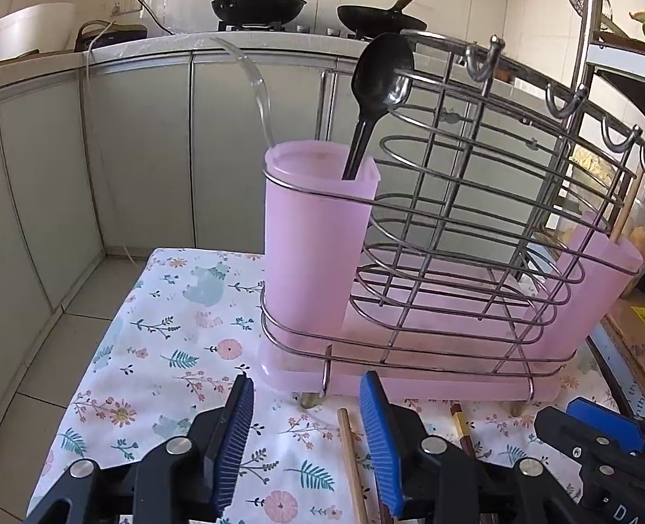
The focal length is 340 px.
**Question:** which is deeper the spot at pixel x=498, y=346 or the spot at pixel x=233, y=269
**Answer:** Checking the spot at pixel x=498, y=346 against the spot at pixel x=233, y=269, the farther from the camera turns out to be the spot at pixel x=233, y=269.

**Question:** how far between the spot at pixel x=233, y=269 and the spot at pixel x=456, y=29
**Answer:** Measured in 3D, the distance from the spot at pixel x=233, y=269 to the spot at pixel x=456, y=29 is 149.3 centimeters.

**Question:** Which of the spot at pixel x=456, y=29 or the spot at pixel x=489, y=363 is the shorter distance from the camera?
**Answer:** Of the spot at pixel x=456, y=29 and the spot at pixel x=489, y=363, the camera is closer to the spot at pixel x=489, y=363.

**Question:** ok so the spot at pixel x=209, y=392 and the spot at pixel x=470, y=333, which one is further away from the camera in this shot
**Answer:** Between the spot at pixel x=209, y=392 and the spot at pixel x=470, y=333, the greater distance from the camera belongs to the spot at pixel x=470, y=333.

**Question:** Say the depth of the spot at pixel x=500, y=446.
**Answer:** Relative to the camera, the spot at pixel x=500, y=446 sits at a depth of 21.2 centimeters.

